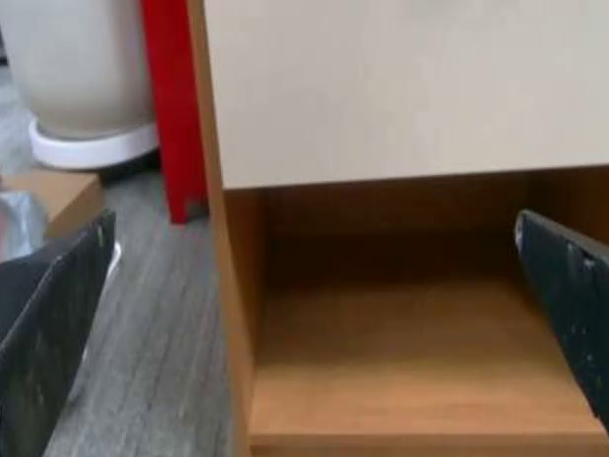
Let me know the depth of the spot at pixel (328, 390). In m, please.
approximately 0.531 metres
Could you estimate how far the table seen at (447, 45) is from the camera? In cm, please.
approximately 33.2 centimetres
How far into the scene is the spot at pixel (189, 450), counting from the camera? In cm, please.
approximately 57.5 centimetres
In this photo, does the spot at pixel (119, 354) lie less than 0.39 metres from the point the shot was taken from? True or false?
false
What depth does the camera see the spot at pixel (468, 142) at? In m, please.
approximately 0.360 metres
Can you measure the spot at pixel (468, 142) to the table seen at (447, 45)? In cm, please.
approximately 5.7 centimetres
